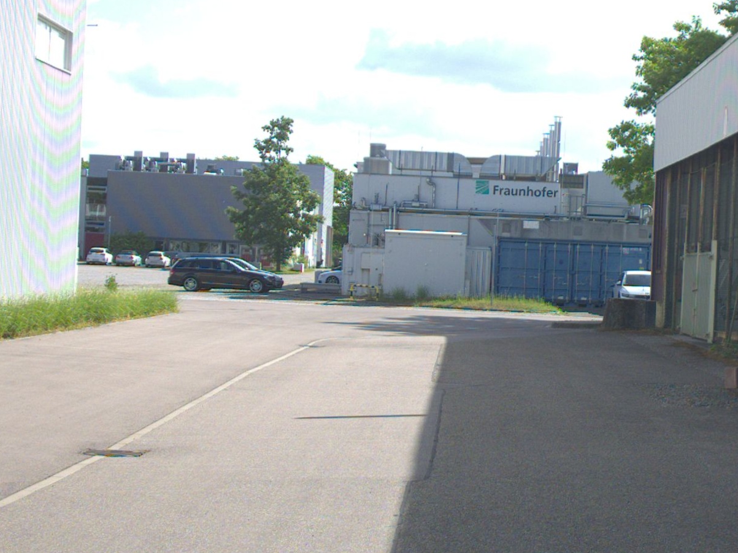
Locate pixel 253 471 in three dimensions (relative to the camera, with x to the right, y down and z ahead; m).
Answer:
(-0.85, 1.43, 15.48)

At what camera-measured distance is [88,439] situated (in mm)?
18094

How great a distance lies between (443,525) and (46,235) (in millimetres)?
35652

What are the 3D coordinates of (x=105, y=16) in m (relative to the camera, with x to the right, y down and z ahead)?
(-6.54, -6.40, 52.48)

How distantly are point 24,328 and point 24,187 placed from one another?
11.1 metres

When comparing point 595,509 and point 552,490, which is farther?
point 552,490

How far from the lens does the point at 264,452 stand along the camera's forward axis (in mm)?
17239

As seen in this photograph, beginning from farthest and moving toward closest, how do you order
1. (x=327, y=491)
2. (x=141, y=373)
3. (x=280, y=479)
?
1. (x=141, y=373)
2. (x=280, y=479)
3. (x=327, y=491)

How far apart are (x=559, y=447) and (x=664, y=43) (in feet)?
151

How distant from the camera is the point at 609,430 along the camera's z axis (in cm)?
1929

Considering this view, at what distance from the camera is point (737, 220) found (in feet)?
137

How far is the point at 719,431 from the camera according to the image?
19.4 meters

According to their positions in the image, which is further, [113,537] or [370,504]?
[370,504]

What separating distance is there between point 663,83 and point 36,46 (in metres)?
20.8

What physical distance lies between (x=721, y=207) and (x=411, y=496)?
31.5 m

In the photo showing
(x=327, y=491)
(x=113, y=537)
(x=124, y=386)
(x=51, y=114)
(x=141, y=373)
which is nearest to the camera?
(x=113, y=537)

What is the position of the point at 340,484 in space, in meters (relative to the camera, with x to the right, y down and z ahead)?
(-0.20, 1.41, 14.37)

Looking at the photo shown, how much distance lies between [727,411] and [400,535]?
1122cm

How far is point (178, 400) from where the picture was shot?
2297 cm

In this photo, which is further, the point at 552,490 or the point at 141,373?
the point at 141,373

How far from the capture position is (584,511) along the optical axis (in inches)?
505

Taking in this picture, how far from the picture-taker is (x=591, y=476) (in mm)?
14955

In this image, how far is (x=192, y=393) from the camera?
24.1 meters
